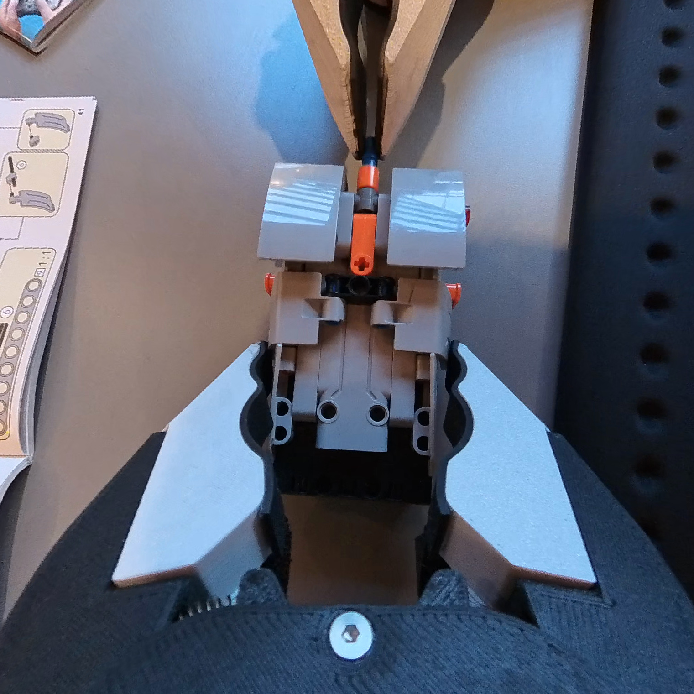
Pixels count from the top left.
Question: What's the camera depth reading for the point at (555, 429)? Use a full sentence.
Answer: The point at (555, 429) sits 145 mm from the camera.

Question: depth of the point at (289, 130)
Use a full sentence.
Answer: In this image, the depth of the point at (289, 130) is roughly 199 mm.

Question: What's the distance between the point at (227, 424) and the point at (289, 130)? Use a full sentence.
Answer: The estimated distance from the point at (289, 130) to the point at (227, 424) is 166 mm.

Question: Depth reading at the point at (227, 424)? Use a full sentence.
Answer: The scene depth at the point at (227, 424) is 93 mm.

